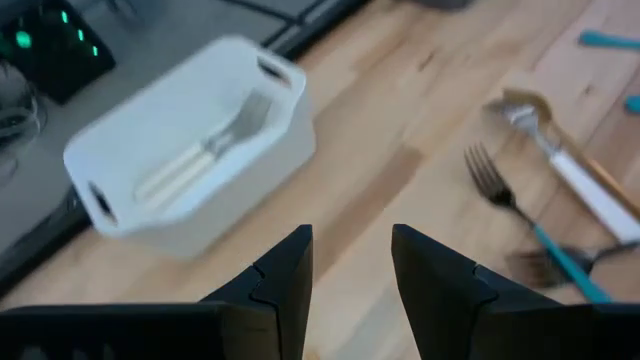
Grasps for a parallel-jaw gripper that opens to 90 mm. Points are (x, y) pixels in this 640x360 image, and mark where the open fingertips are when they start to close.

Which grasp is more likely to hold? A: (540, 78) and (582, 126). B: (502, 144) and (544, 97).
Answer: B

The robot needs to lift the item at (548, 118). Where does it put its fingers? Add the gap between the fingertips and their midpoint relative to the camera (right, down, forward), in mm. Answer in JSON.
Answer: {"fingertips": [[499, 87], [534, 137]], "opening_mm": 68, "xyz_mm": [180, -68, 301]}

